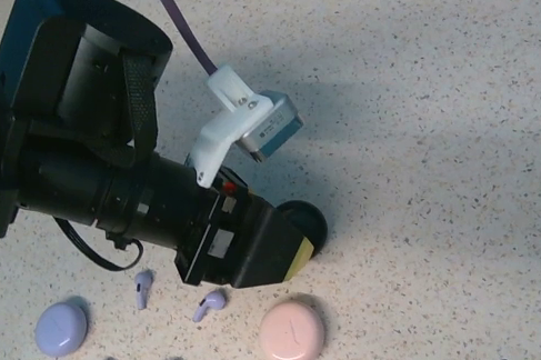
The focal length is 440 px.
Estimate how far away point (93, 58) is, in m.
0.198
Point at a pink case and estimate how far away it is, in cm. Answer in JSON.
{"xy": [293, 332], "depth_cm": 31.5}
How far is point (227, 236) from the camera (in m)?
0.269
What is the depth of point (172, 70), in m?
0.485
